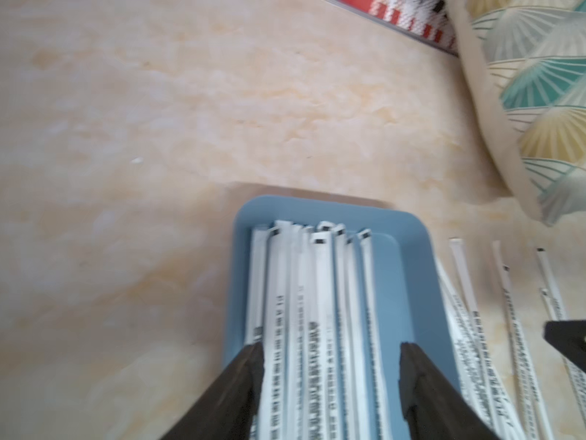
> Say how far the tool tip is from the patterned pillow @ (580, 74). (Unit: cm)
Around 41.5 cm.
